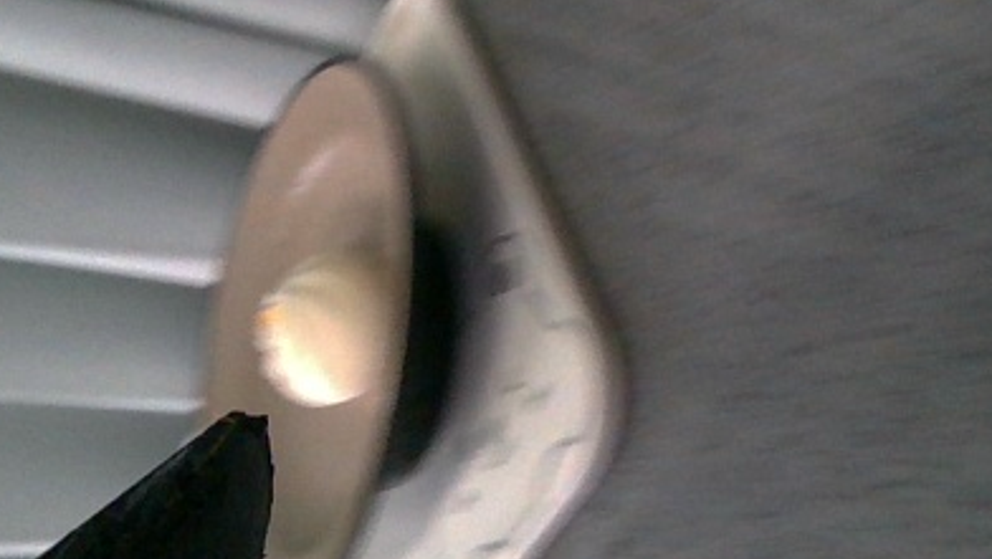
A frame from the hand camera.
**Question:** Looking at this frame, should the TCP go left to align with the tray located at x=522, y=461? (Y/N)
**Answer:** Y

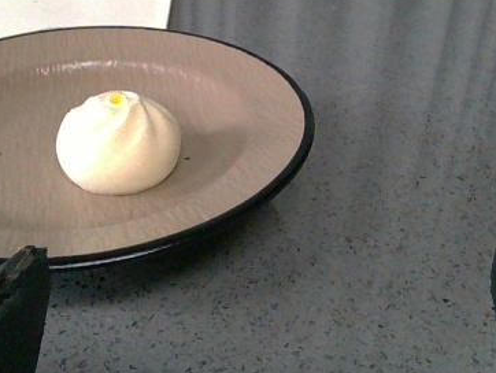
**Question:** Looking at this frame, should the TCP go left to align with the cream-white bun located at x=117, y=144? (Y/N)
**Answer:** Y

